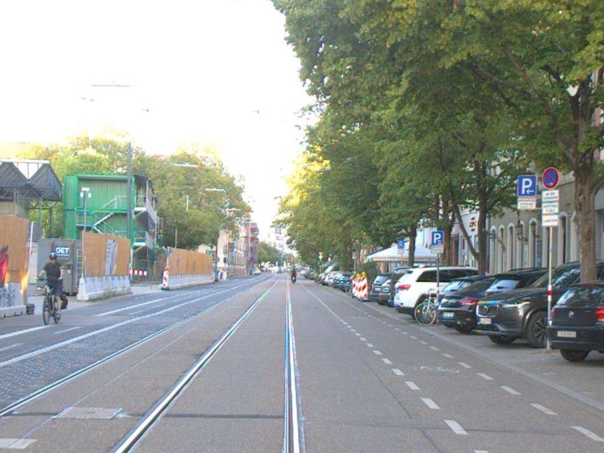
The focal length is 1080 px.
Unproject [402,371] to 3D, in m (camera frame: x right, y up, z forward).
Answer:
(1.60, -2.19, 17.02)

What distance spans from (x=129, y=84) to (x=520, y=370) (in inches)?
1000

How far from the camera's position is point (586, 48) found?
67.5 feet

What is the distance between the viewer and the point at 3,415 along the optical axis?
1125 cm

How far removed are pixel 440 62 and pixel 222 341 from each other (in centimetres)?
713

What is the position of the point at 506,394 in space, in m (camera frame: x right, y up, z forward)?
(2.73, -2.15, 14.32)

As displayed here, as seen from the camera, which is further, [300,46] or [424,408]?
[300,46]

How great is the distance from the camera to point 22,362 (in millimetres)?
17188

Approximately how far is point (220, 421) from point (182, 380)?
406cm

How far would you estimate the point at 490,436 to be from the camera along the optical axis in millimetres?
10525

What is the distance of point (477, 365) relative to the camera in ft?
61.8

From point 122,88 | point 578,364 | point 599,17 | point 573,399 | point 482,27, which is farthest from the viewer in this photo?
point 122,88

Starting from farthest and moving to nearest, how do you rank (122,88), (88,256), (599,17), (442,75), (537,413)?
(88,256)
(122,88)
(442,75)
(599,17)
(537,413)

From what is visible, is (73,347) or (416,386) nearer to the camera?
(416,386)

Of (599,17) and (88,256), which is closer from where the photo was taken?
(599,17)

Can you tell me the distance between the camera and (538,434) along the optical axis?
35.9 ft

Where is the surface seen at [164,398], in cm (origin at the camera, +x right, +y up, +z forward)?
(-164, -194, 1275)

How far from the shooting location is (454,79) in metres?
23.4

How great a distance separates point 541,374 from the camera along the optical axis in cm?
1725

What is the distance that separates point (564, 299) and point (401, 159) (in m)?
16.3

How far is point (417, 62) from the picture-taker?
2094 cm

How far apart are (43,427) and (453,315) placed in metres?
18.5

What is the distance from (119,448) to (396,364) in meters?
9.72
